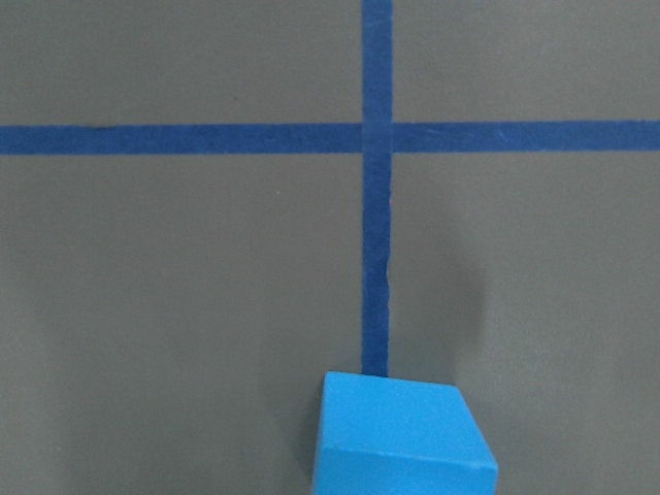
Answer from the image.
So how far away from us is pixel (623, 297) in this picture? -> Around 16.9 centimetres.
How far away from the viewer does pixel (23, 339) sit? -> Around 17.8 centimetres.
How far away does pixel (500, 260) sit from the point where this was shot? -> Around 16.8 centimetres.
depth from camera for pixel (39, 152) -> Around 16.5 centimetres.
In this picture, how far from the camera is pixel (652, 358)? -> Around 17.3 centimetres.
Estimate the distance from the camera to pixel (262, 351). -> Around 17.7 centimetres.
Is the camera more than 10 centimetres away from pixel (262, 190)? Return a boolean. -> True
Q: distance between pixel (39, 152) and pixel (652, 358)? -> Around 23.1 centimetres.
